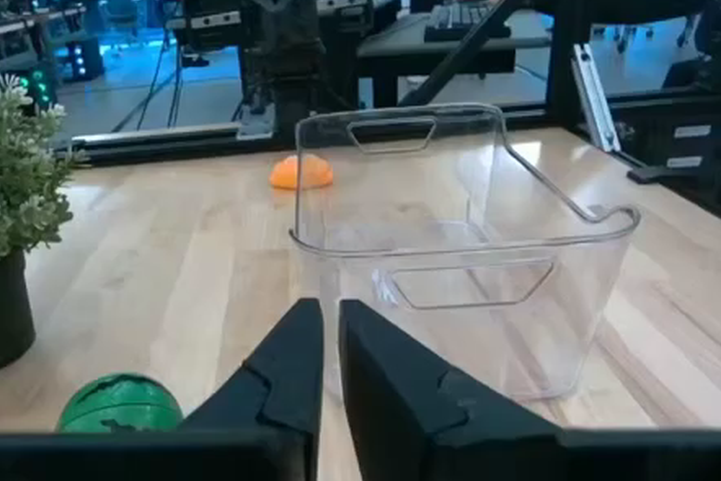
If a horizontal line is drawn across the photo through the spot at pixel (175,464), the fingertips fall above it.
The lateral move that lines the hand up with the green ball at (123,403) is 8.7 cm to the left.
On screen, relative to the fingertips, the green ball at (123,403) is lower.
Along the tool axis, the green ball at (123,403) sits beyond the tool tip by 11.0 cm.
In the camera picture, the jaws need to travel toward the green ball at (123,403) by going down.
